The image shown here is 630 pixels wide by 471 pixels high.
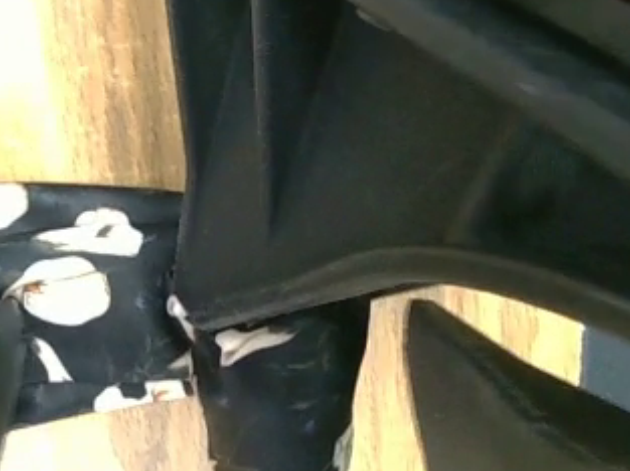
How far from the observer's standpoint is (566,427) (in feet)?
0.291

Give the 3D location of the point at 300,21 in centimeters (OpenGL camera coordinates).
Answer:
(-0.2, 2.7, -9.8)

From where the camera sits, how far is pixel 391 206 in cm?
9.4

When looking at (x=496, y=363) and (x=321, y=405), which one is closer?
(x=496, y=363)

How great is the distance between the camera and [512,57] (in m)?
0.064

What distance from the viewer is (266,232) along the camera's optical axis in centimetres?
11.9

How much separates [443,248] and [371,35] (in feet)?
0.100

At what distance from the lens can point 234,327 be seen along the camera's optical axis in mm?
137

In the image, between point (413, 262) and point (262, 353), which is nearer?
point (413, 262)

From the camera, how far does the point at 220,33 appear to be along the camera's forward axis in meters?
0.118

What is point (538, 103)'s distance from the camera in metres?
0.062

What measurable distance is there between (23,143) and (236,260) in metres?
0.051

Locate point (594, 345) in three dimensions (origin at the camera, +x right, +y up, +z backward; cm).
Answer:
(6.9, -2.7, -20.3)

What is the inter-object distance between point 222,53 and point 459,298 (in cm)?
9.2

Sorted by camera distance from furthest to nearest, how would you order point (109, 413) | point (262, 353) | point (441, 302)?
1. point (441, 302)
2. point (109, 413)
3. point (262, 353)

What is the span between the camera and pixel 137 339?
16.0 centimetres

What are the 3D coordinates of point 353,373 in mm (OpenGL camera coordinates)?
(6, -23, -136)

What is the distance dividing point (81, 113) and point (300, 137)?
2.29 inches

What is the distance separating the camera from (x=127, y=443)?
0.168 metres

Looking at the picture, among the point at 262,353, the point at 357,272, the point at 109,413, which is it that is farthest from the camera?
the point at 109,413

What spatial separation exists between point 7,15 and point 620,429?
0.119m

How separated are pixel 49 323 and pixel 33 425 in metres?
0.023
